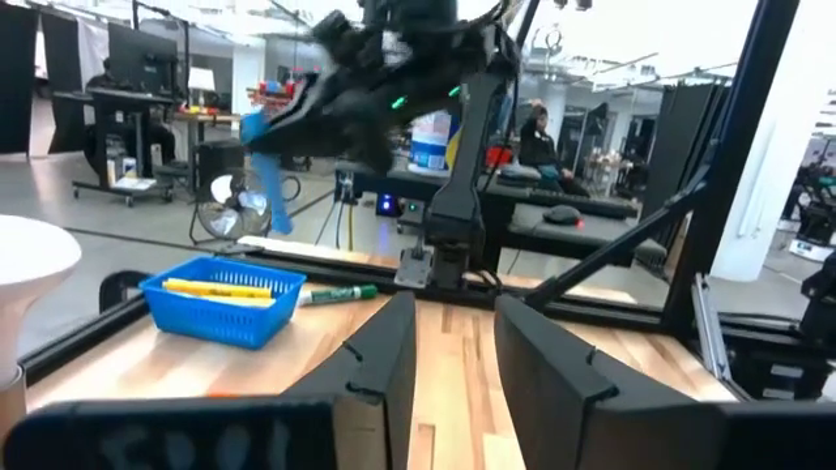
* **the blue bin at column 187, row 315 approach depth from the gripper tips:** 0.305 m.
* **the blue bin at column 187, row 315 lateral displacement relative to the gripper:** 0.267 m to the left.
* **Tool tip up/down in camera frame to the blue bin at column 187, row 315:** Down.
